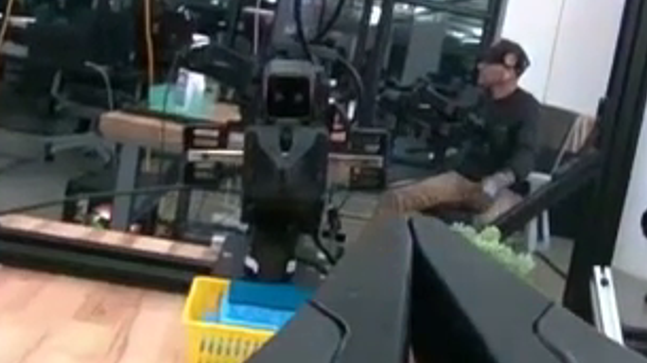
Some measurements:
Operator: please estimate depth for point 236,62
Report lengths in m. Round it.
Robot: Roughly 2.49 m.
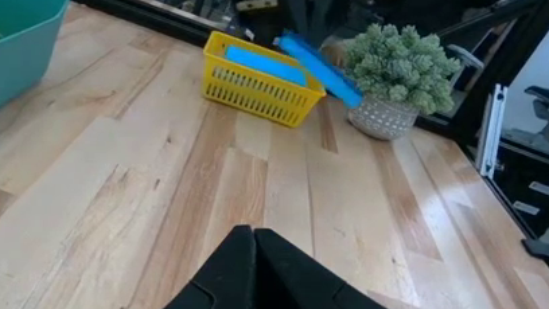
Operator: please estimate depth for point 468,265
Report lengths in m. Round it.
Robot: Roughly 0.45 m.
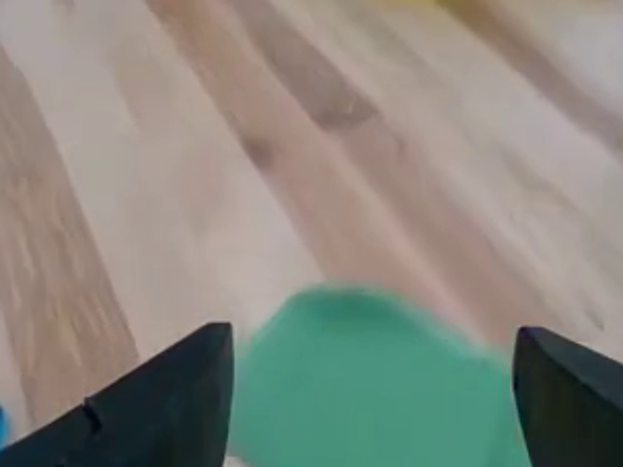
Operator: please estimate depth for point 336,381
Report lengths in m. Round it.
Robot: Roughly 0.27 m.
